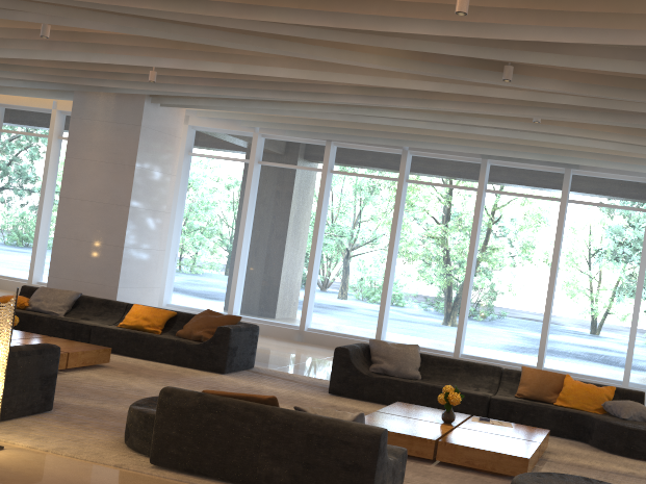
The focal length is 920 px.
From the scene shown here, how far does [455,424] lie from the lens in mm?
8685

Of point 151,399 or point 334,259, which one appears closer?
point 151,399

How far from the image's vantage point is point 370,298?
624 inches

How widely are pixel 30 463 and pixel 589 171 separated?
10495mm

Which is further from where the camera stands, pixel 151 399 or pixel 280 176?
pixel 280 176

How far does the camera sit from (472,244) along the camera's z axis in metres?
15.1

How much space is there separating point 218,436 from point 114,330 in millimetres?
5615

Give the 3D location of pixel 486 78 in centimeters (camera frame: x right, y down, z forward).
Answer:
(155, -155, 866)

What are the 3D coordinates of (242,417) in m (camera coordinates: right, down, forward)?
(-0.55, 1.21, 6.41)

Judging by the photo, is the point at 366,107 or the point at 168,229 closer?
the point at 366,107

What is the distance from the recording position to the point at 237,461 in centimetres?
641

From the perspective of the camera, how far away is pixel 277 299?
16.4m

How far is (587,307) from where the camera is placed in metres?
14.6

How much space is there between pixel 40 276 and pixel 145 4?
11134mm

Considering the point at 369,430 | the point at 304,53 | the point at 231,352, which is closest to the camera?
the point at 369,430

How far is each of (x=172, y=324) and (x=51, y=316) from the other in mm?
1502

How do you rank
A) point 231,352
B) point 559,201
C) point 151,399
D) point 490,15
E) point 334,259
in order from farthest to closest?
point 334,259 > point 559,201 > point 231,352 > point 151,399 > point 490,15

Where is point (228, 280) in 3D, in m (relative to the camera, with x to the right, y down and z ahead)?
(-1.68, 0.69, 16.79)

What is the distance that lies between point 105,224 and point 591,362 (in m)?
7.96

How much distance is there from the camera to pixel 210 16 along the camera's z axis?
8.23 m

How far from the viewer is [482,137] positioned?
14.1 meters

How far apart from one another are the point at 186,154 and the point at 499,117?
737 cm

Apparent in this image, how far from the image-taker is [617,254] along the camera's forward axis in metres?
14.5
